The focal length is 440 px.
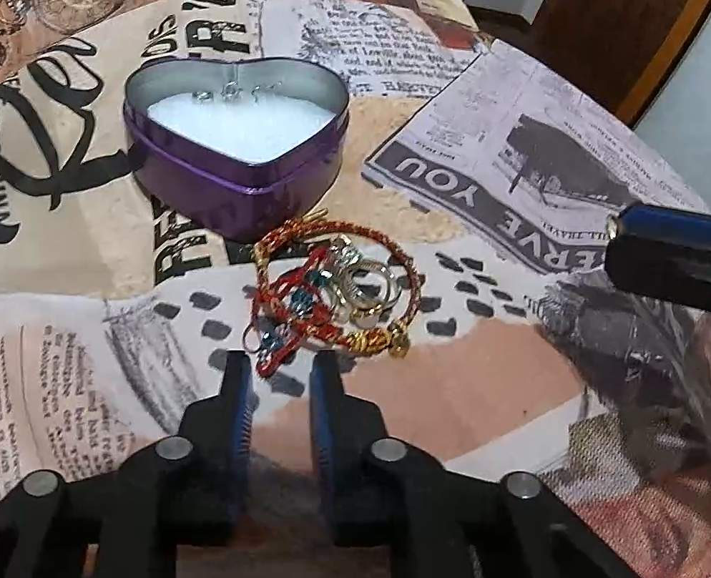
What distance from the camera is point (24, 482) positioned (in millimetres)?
58

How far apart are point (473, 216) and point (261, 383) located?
0.13m

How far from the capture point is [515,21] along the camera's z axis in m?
1.85

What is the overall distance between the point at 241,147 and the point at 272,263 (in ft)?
0.16

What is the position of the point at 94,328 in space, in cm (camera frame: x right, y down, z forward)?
(-8.5, 1.5, 12.6)

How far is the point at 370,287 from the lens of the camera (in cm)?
15.7

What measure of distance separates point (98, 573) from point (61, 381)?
8.1 cm

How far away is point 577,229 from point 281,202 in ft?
0.49

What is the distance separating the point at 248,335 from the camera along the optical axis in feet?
0.43

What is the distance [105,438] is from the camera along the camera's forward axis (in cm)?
9.9

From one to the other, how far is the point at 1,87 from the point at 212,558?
0.26 metres

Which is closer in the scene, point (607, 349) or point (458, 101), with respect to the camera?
point (607, 349)

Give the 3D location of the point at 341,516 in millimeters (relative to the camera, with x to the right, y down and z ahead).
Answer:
(-1, 40, 70)

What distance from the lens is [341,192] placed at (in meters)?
0.19

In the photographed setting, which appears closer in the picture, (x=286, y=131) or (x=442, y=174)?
(x=286, y=131)

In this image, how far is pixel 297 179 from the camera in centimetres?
15.3

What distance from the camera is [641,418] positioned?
5.02 inches

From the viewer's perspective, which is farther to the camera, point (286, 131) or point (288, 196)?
point (286, 131)

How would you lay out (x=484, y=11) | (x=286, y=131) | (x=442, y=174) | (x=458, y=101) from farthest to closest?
(x=484, y=11) > (x=458, y=101) > (x=442, y=174) > (x=286, y=131)

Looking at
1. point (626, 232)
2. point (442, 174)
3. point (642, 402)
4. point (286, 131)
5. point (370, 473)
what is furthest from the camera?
point (442, 174)

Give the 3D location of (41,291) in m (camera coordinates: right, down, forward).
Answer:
(-0.116, 0.003, 0.133)

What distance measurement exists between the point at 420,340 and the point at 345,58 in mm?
201

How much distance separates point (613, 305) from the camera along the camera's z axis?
0.538 feet
